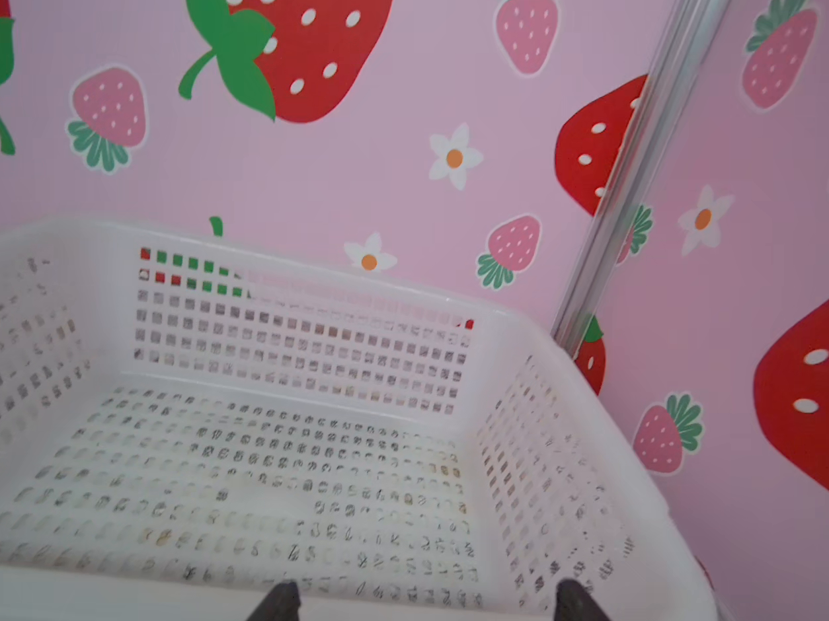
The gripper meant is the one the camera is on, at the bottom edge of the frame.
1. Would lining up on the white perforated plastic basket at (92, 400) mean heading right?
no
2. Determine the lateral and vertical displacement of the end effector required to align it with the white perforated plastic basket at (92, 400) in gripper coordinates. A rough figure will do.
9 inches to the left, then 3 inches down
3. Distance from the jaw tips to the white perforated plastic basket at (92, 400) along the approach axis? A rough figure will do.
8 inches
